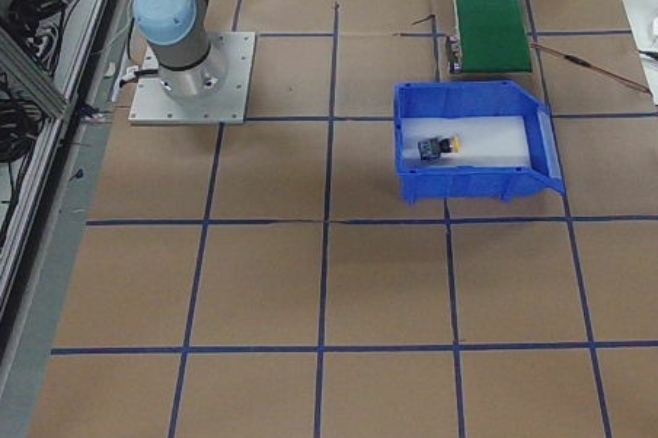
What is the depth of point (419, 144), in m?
1.091
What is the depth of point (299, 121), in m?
1.181
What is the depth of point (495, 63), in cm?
116.9
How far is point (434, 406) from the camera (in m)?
0.896
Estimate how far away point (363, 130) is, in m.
1.164
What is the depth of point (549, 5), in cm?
134.1
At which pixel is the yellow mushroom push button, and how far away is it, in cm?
(430, 149), 107.9 cm
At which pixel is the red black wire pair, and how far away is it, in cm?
(574, 60), 124.9 cm
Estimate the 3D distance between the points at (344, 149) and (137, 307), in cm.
49.4
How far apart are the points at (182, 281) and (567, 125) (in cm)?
84.3
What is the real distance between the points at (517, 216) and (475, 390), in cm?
33.4
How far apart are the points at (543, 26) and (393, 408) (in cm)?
91.2
